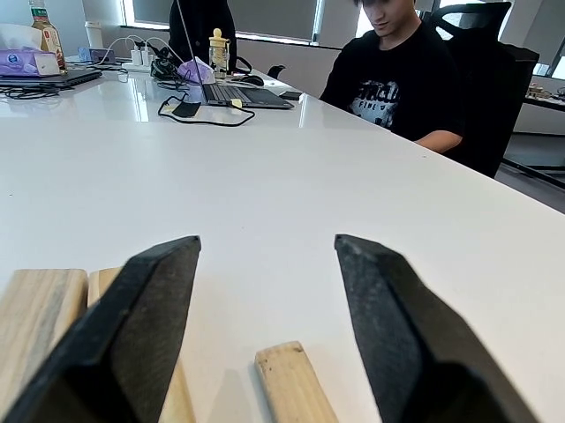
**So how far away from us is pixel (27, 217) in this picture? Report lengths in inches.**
8.4

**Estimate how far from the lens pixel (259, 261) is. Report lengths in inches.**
7.9

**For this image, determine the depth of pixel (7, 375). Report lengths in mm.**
102

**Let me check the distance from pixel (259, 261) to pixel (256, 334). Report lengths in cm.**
6.2

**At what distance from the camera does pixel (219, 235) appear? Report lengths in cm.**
22.1

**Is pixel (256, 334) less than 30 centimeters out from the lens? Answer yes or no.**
Yes.

